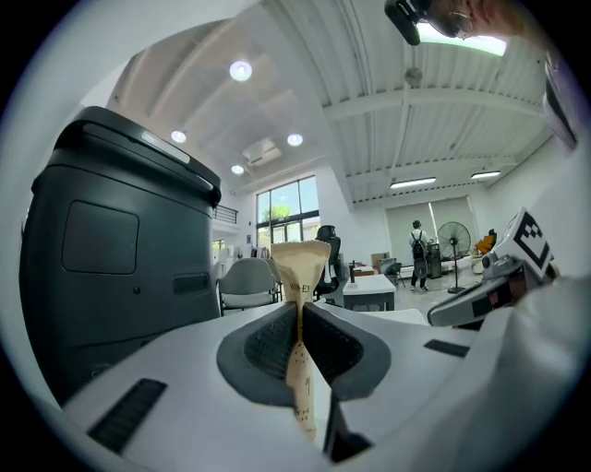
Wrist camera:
> camera to the beige paper-wrapped toothbrush @ (301, 268) distance pls
It's roughly 0.11 m from the lens.
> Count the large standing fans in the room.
One
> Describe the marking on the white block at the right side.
A black-and-white square marker pattern
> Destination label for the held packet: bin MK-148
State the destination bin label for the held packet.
MK-148
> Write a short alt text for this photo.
A fisheye view of a gripper holding a slim beige paper packet in a bright, high-ceilinged workspace.
